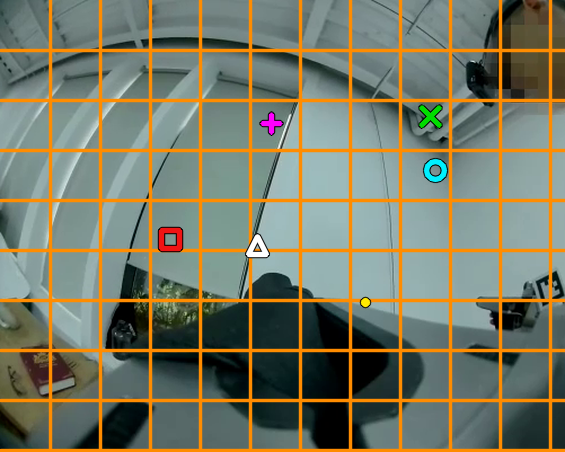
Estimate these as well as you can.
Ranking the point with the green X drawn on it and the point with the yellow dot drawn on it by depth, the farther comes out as the point with the green X drawn on it.
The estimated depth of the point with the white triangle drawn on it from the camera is 31 inches.
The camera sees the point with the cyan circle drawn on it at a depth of 43 inches.
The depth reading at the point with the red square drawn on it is 36 inches.
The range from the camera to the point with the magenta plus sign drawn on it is 46 inches.
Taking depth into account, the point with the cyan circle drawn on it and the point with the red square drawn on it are 81 inches apart.
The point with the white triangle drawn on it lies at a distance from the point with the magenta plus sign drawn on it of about 37 inches.
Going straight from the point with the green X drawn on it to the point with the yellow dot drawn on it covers 60 inches.
